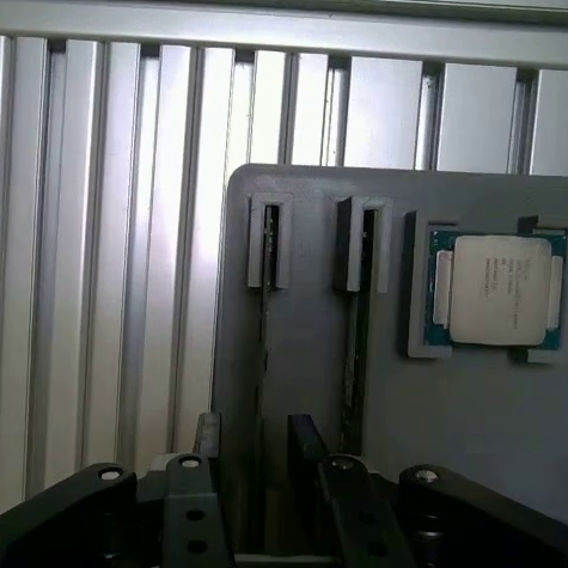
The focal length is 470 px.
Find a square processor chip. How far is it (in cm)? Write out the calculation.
Position in the image: (495, 286)
Edges: (429, 286), (560, 291)
Size in the image = sqrt((560 - 429)^2 + (291 - 286)^2) = 131 px
Physical size ≈ 5.1 cm
Depth = focal length * physical size / size in the image = 470 * 5.1 / 131 = 18.3 cm
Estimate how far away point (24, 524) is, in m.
0.081
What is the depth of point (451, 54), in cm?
19.5
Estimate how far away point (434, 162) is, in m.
0.198
